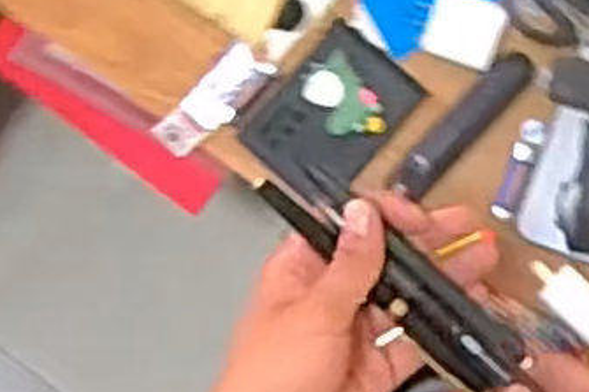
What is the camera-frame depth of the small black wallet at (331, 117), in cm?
74.8
